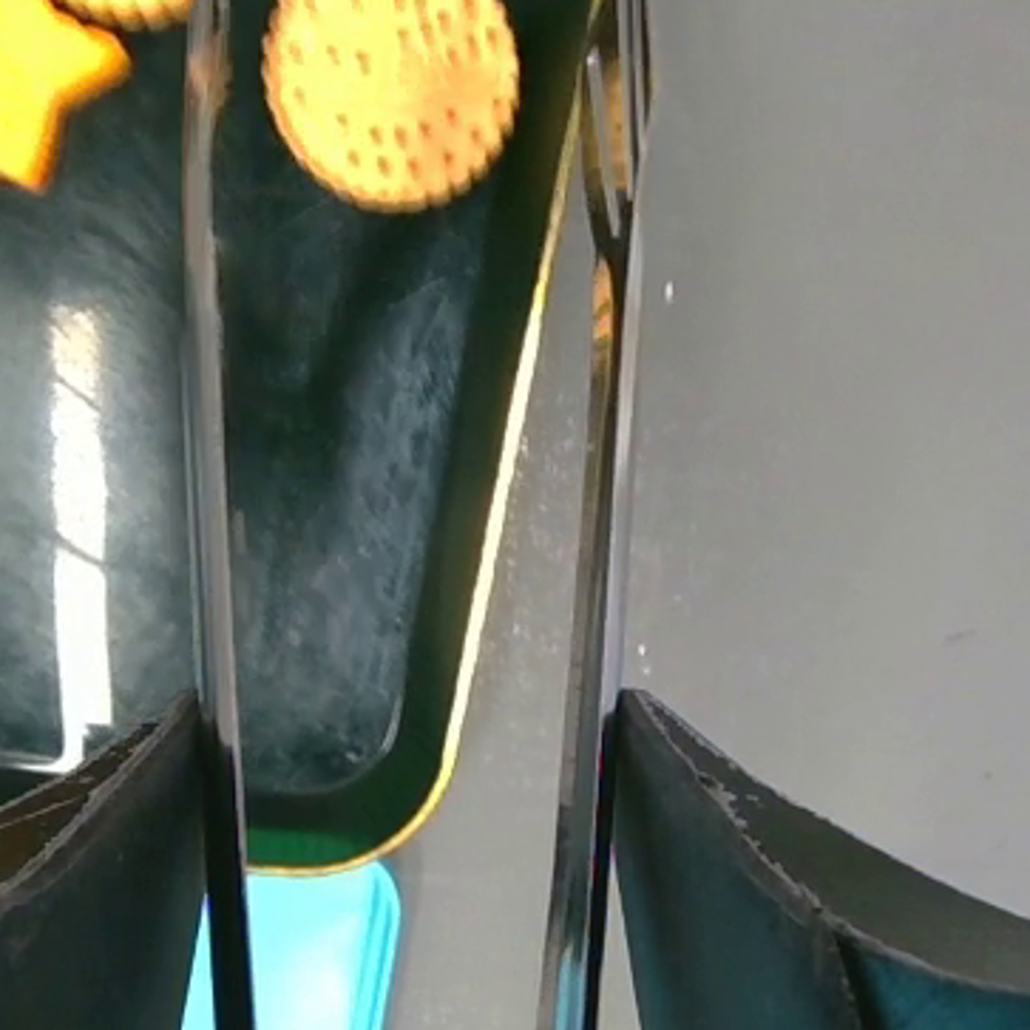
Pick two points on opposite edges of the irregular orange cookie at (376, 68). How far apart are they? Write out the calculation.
True span ≈ 4.8 cm
Endpoints: (265, 68), (517, 68)
Span in the image = 517 - 265 = 252 px
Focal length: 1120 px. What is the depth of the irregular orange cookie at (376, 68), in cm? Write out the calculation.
Distance from the camera = focal length · true span / span in the image = 1120 · 4.8 / 252 = 21.3 cm
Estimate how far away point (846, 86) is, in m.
0.239
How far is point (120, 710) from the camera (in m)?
0.246
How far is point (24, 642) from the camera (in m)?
0.238
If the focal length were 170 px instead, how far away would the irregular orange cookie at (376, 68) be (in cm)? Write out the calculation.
Distance from the camera = focal length · true span / span in the image = 170 · 4.8 / 252 = 3.2 cm
